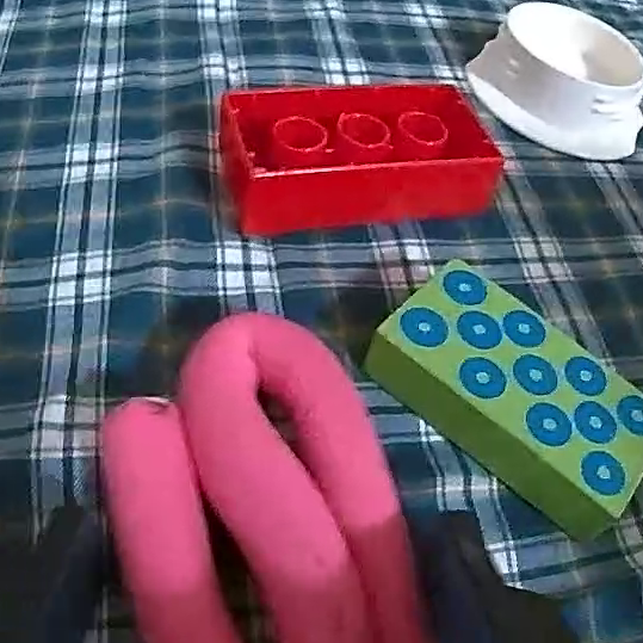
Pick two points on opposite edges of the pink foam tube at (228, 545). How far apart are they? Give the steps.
Real size ≈ 4.6 cm
Edges: (124, 577), (395, 495)
Size in pixels = √((395 - 124)² + (577 - 495)²) = 283 px
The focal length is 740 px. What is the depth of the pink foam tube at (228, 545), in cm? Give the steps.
Depth = focal length × real size / size in pixels = 740 × 4.6 / 283 = 12.0 cm
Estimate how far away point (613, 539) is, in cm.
13.5
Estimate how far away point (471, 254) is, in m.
0.179
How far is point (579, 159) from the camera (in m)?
0.208
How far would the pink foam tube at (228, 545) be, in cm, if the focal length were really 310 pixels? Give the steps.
Depth = focal length × real size / size in pixels = 310 × 4.6 / 283 = 5.0 cm
